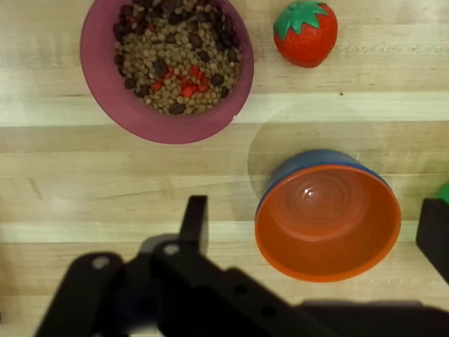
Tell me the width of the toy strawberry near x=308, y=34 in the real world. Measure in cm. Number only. 4.4
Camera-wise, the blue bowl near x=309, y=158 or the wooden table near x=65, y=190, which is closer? blue bowl
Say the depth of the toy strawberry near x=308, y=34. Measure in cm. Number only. 25.9
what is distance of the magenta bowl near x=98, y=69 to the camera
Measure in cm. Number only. 28.2
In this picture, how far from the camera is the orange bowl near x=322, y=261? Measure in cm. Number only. 35.6
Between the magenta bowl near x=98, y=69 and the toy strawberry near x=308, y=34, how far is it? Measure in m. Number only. 0.152
